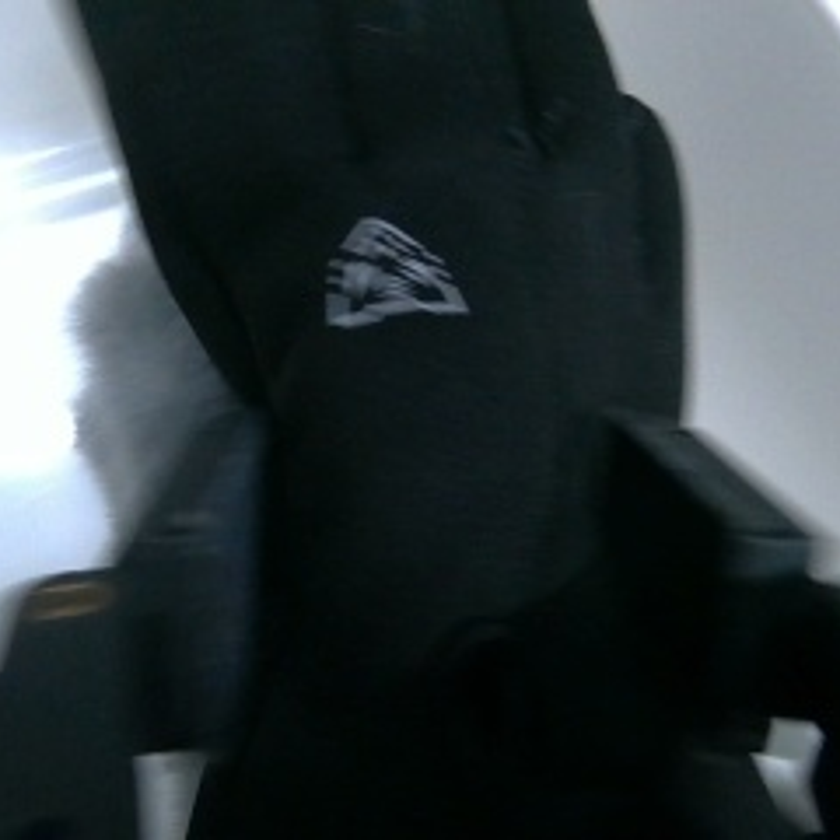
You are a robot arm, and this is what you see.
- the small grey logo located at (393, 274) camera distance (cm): 10.5
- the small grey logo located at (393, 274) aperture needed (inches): 0.7
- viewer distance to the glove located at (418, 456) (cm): 9.4
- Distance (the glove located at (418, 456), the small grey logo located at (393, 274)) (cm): 2.7
